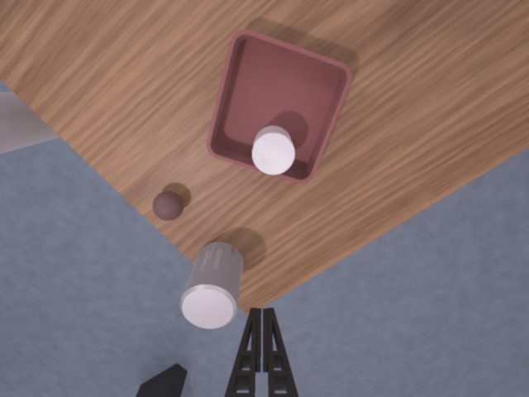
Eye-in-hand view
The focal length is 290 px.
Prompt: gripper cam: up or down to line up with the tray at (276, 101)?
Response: Up.

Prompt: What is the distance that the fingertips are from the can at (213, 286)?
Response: 250 millimetres.

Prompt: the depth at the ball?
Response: 391 millimetres.

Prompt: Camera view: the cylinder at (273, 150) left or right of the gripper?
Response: Right.

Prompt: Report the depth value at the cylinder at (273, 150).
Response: 341 millimetres.

